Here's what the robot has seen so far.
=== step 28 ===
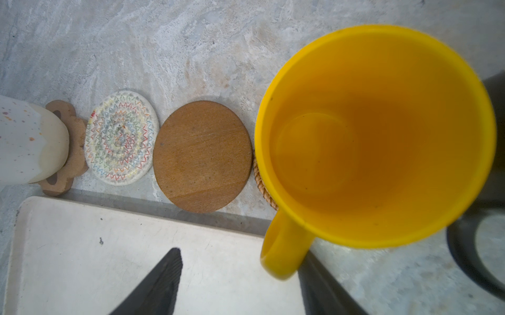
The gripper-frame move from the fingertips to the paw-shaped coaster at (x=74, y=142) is 21 cm to the left, 0 cm up and 15 cm forward.
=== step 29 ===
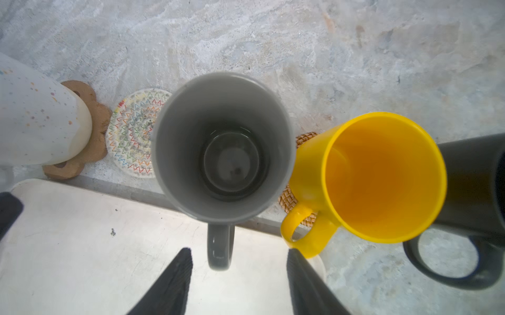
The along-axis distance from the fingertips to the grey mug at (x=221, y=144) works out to 13 cm.
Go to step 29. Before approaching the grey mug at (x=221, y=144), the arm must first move 2 cm to the left and 1 cm up.
